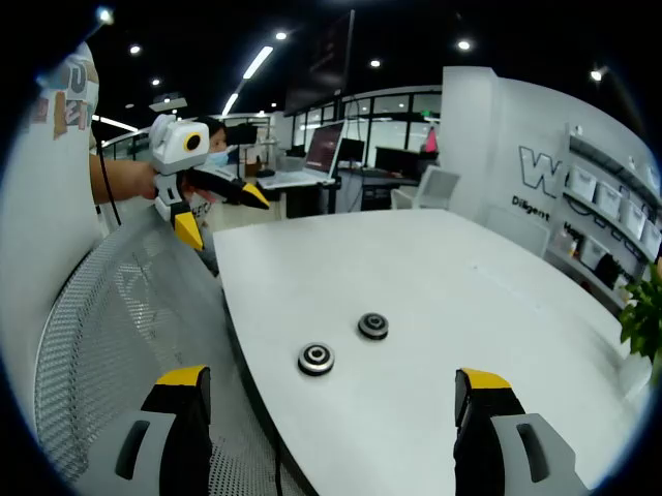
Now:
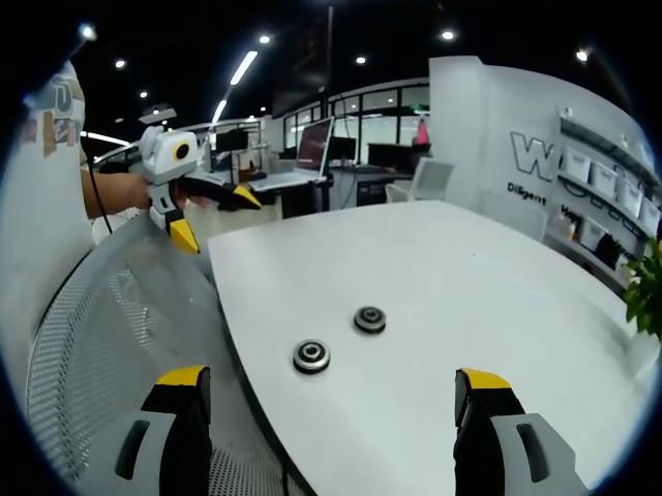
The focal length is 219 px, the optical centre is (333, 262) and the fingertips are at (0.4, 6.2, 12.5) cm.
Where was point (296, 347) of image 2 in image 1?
[301, 349]
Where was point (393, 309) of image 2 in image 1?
[396, 316]
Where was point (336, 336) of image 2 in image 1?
[340, 340]
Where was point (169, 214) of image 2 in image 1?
[174, 206]
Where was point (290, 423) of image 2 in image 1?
[294, 424]
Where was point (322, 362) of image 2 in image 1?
[326, 365]
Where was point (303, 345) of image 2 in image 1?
[309, 347]
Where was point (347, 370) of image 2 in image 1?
[349, 374]
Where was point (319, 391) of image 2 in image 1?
[322, 393]
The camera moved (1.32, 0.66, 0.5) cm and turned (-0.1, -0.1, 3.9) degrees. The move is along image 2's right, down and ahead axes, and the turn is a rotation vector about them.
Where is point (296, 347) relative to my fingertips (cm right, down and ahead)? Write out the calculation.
Match in image 1: (301, 349)
Lens distortion: too large to triangulate
Depth ~ 23.8 cm
Right of the camera ~ -4.3 cm
Down from the camera ~ 9.9 cm
From the fingertips = (right, down, depth) - fingertips = (-4.3, 9.9, 23.8) - (0.4, 6.2, 12.5) = (-4.7, 3.7, 11.3) cm
Is that point where the fingertips would close? no
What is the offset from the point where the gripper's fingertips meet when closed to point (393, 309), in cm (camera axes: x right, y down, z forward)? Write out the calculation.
Match in image 1: (396, 316)
Lens distortion: small
Without the rotation = (396, 316) rotated by (0.1, 0.1, -3.9) degrees = (400, 311)
Shift in x = 400 - 393 = 7 px, too small to triangulate
Depth ~ 32.9 cm
Right of the camera ~ 9.4 cm
Down from the camera ~ 7.4 cm
From the fingertips = (right, down, depth) - fingertips = (9.4, 7.4, 32.9) - (0.4, 6.2, 12.5) = (9.0, 1.2, 20.4) cm
Is that point where the fingertips would close? no
